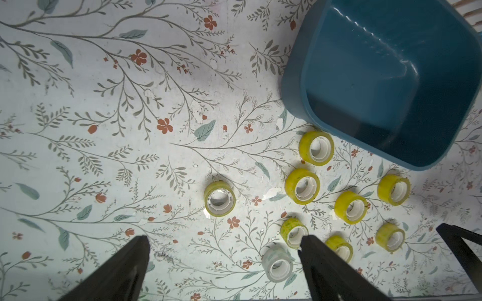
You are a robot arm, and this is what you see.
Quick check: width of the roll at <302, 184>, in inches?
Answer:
2.1 inches.
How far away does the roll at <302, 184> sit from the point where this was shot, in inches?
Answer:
10.5 inches.
